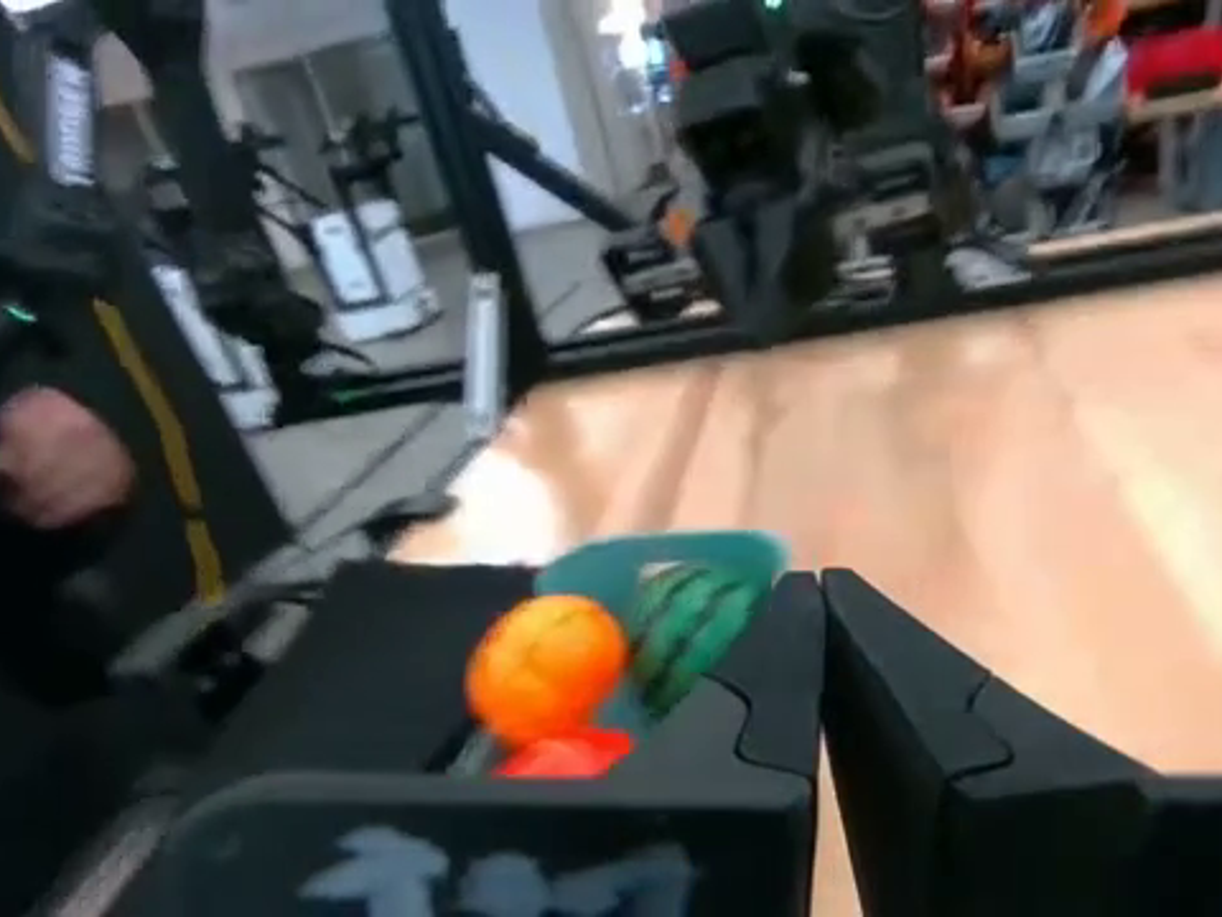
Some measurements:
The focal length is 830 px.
What does the orange ball near (553,653) measure across? 2 inches or so.
Distance of the orange ball near (553,653) from the lens? I'd say 11 inches.
